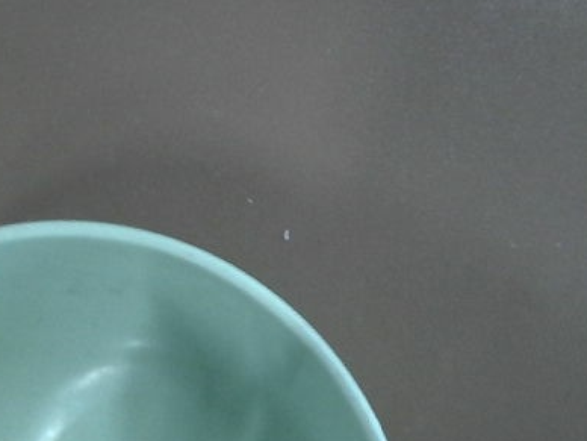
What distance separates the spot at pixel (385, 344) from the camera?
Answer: Approximately 18.4 centimetres
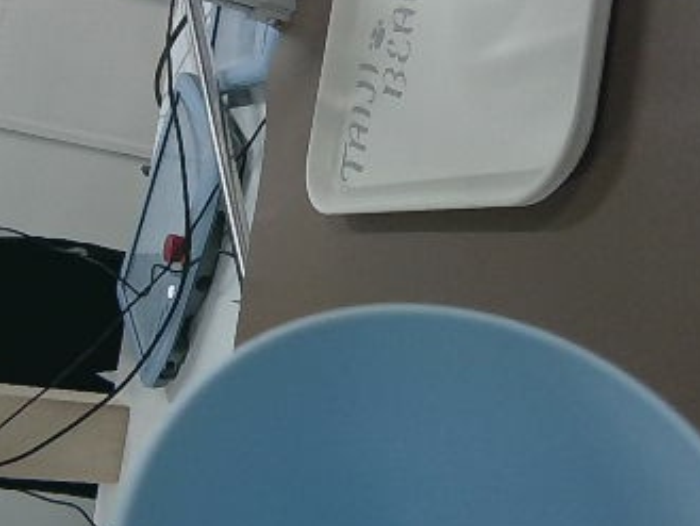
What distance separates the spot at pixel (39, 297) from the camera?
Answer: Approximately 149.5 centimetres
